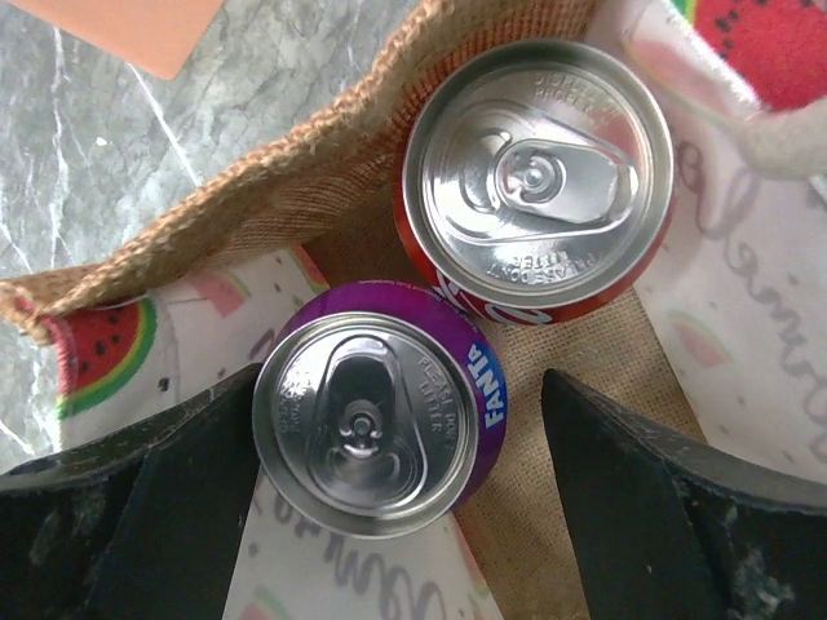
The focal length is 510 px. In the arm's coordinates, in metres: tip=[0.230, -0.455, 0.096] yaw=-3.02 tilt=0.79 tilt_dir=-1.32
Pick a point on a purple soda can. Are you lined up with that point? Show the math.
Purple soda can: pixel (380, 401)
Going straight down, the gripper lands at: (416, 377)
Offset right in the image ≈ -0.003 m
Offset up in the image ≈ 0.002 m
Image right, in the arm's axes = (cos(yaw), sin(yaw)) = (cos(-3.02), sin(-3.02)) = (-0.993, -0.121)
Image up, in the arm's axes = (-sin(yaw), cos(yaw)) = (0.121, -0.993)
Move = offset right · image right + offset up · image up = -0.003 · (-0.993, -0.121) + 0.002 · (0.121, -0.993) = (0.003, -0.002) m
Goal = tip + move = (0.230, -0.455) + (0.003, -0.002) = (0.233, -0.457) m
Length of the move = √(0.003² + (-0.002)²) = 0.004 m
Lined up (within 0.02 m)? 0.004 < 0.02, so yes
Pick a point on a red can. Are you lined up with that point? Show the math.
Red can: pixel (538, 164)
Going straight down, the gripper lands at: (416, 377)
Offset right in the image ≈ 0.031 m
Offset up in the image ≈ 0.053 m
Image right, in the arm's axes = (cos(yaw), sin(yaw)) = (cos(-3.02), sin(-3.02)) = (-0.993, -0.121)
Image up, in the arm's axes = (-sin(yaw), cos(yaw)) = (0.121, -0.993)
Move = offset right · image right + offset up · image up = 0.031 · (-0.993, -0.121) + 0.053 · (0.121, -0.993) = (-0.024, -0.056) m
Goal = tip + move = (0.230, -0.455) + (-0.024, -0.056) = (0.206, -0.511) m
Length of the move = √((-0.024)² + (-0.056)²) = 0.061 m
Lined up (within 0.02 m)? 0.061 ≥ 0.02, so no
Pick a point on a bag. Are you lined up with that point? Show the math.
Bag: pixel (512, 530)
Going straight down, the gripper lands at: (416, 377)
Offset right in the image ≈ 0.033 m
Offset up in the image ≈ -0.087 m
Image right, in the arm's axes = (cos(yaw), sin(yaw)) = (cos(-3.02), sin(-3.02)) = (-0.993, -0.121)
Image up, in the arm's axes = (-sin(yaw), cos(yaw)) = (0.121, -0.993)
Move = offset right · image right + offset up · image up = 0.033 · (-0.993, -0.121) + (-0.087) · (0.121, -0.993) = (-0.043, 0.082) m
Goal = tip + move = (0.230, -0.455) + (-0.043, 0.082) = (0.187, -0.373) m
Length of the move = √((-0.043)² + 0.082²) = 0.093 m
Lined up (within 0.02 m)? 0.093 ≥ 0.02, so no
